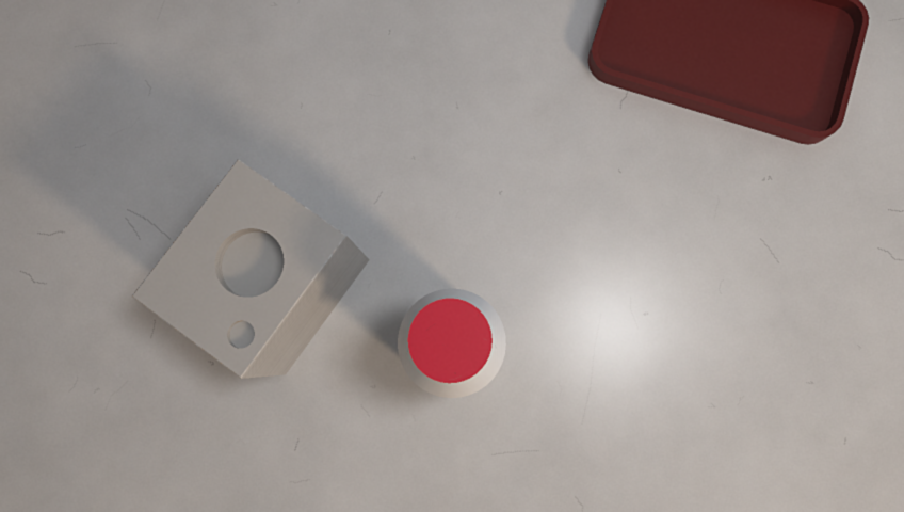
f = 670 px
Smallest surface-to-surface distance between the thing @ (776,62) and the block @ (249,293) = 15.6cm
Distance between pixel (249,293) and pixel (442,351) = 9.7cm
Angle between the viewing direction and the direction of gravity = 9 degrees
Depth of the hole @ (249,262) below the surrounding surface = 0.8cm
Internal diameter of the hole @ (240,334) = 1.1cm
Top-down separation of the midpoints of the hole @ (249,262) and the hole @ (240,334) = 3.0cm
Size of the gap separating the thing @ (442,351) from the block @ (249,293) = 4.0cm
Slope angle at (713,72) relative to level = 0 degrees
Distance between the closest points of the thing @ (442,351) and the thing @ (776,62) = 14.0cm
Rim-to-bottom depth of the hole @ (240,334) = 0.3cm
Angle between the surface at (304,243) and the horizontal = 0 degrees
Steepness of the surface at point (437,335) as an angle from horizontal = 0 degrees
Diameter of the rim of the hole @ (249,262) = 2.9cm
